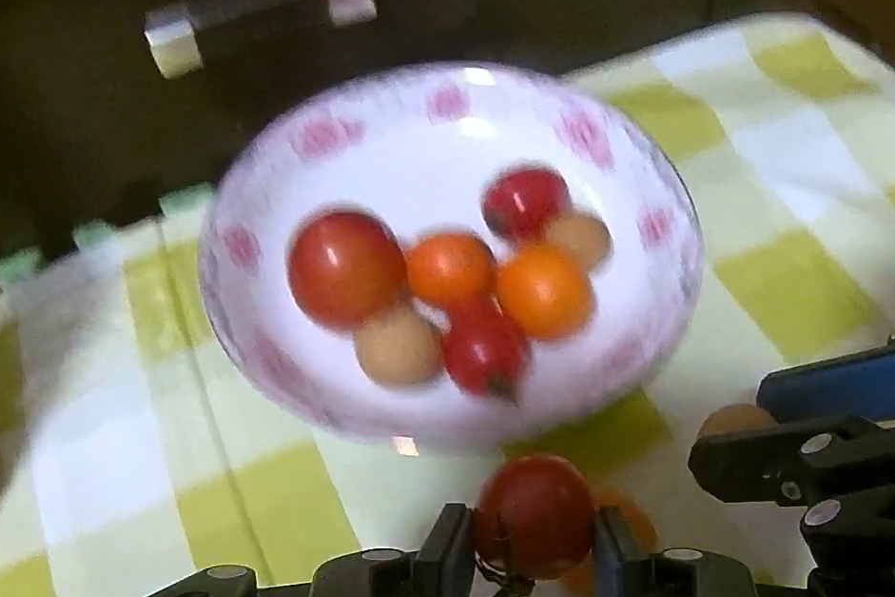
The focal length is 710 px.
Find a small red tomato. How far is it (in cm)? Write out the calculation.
Location: (522, 198)
Edges: (499, 177), (546, 224)
Size in pixels = √((546 - 499)² + (224 - 177)²) = 66 px
Physical size ≈ 2.6 cm
Depth = focal length × physical size / size in pixels = 710 × 2.6 / 66 = 28.0 cm
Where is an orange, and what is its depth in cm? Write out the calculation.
Location: (543, 288)
Edges: (514, 255), (577, 330)
Size in pixels = √((577 - 514)² + (330 - 255)²) = 98 px
Physical size ≈ 3.4 cm
Depth = focal length × physical size / size in pixels = 710 × 3.4 / 98 = 24.6 cm
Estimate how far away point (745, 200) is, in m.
0.31
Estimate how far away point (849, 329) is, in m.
0.28
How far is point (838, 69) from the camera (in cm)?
36.5
